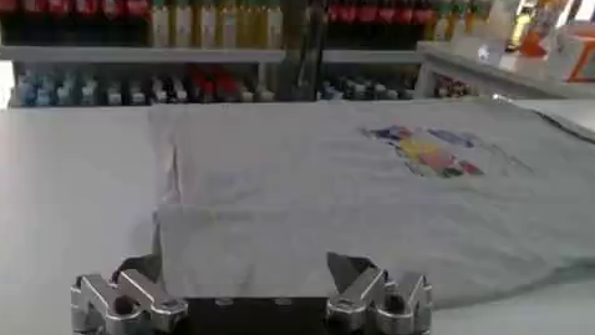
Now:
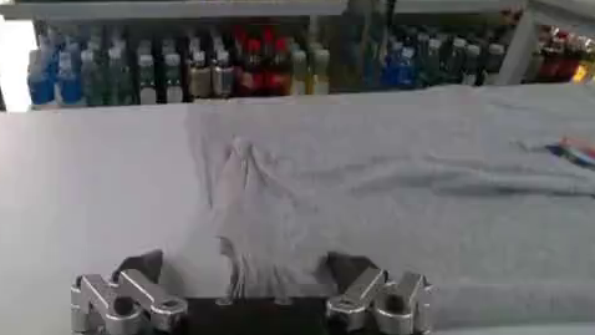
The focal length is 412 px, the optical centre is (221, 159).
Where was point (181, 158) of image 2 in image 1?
[141, 133]
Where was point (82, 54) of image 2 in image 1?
[58, 91]
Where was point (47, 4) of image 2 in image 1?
[31, 47]
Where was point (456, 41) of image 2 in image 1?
[377, 87]
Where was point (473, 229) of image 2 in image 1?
[317, 166]
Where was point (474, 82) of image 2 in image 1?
hidden
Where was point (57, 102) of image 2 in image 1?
hidden
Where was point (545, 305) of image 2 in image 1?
[342, 193]
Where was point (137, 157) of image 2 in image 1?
[112, 132]
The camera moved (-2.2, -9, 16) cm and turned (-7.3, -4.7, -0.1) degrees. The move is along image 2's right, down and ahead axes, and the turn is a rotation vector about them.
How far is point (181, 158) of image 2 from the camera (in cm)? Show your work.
Same point in image 1: (141, 133)
Lens distortion: small
Corrected for the turn = (141, 133) rotated by (7.3, 4.7, 0.1) degrees = (175, 80)
Parallax in y = 80 - 158 = -78 px
Pixels from centre = 80 - 159 = -79 px
Depth = (focal length × move down - pixels from centre × move ahead) / parallax = (412 × (-9) - (-79) × 16) / (-78) = (-3708 - (-1264)) / (-78) = -2444 / (-78) = 31.3 cm
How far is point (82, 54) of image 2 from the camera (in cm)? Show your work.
Same point in image 1: (58, 91)
Lens distortion: small
Corrected for the turn = (58, 91) rotated by (7.3, 4.7, 0.1) degrees = (92, 38)
Parallax in y = 38 - 54 = -16 px
Pixels from centre = 38 - 159 = -121 px
Depth = (focal length × move down - pixels from centre × move ahead) / parallax = (412 × (-9) - (-121) × 16) / (-16) = (-3708 - (-1936)) / (-16) = -1772 / (-16) = 110.8 cm
